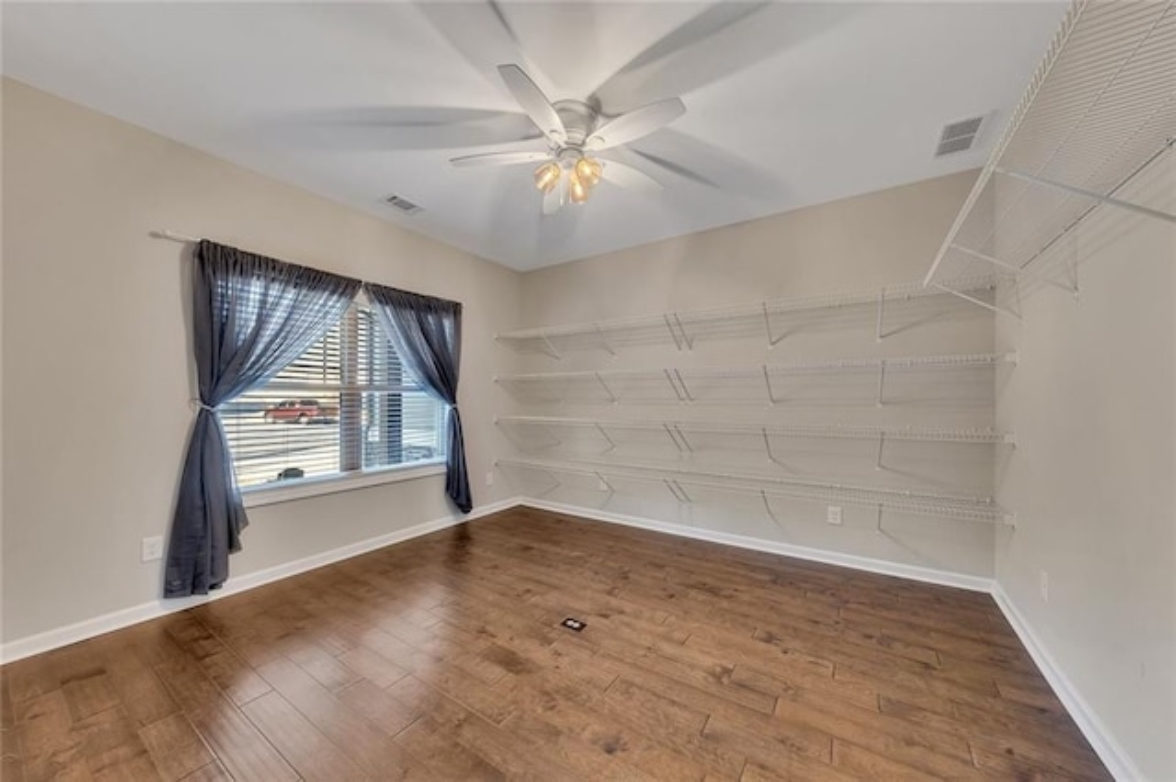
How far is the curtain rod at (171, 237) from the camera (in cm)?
235.9
